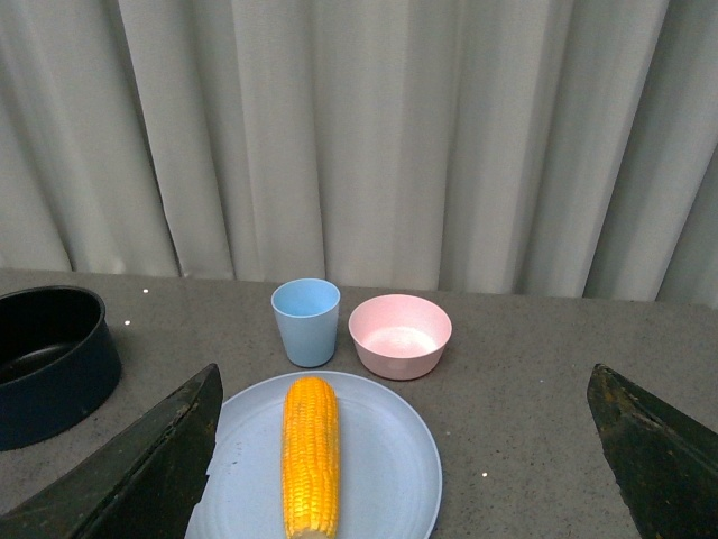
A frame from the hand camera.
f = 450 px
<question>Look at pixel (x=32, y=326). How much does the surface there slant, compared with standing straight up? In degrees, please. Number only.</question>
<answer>1</answer>
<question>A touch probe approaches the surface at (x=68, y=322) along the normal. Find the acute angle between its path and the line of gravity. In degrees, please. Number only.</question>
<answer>87</answer>
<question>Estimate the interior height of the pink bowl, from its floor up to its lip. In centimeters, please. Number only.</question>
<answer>4.3</answer>
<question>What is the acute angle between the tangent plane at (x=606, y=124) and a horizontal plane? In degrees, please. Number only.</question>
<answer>87</answer>
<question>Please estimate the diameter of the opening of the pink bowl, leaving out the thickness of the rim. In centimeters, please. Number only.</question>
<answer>11.4</answer>
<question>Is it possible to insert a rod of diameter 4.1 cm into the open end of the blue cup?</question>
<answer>Yep.</answer>
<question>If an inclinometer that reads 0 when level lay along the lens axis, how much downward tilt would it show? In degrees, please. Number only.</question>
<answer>29</answer>
